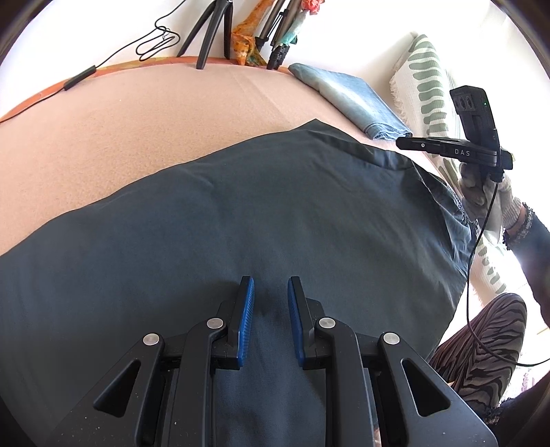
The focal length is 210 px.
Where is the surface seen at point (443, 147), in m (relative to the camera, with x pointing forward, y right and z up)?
(0.181, 0.212, 0.099)

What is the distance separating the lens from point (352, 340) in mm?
65

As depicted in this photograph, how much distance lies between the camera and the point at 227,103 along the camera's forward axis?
24.2 centimetres

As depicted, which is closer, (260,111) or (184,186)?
(184,186)

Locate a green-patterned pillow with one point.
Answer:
(426, 86)

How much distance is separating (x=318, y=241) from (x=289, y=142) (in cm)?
11.6

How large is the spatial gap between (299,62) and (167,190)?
0.559 metres

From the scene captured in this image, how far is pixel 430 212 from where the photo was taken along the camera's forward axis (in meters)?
0.234

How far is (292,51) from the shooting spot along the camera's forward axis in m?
0.414

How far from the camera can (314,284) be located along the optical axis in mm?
142

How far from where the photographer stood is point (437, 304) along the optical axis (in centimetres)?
16.9

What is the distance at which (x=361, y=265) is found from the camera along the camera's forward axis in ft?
0.536

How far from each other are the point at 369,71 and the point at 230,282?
2.765ft

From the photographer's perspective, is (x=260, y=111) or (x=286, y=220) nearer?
(x=286, y=220)

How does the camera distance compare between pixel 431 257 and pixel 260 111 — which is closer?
pixel 431 257

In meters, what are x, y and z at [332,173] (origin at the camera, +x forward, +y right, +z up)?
(0.208, 0.064, 0.057)

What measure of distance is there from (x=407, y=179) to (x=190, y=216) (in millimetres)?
283

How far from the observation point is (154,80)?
230mm
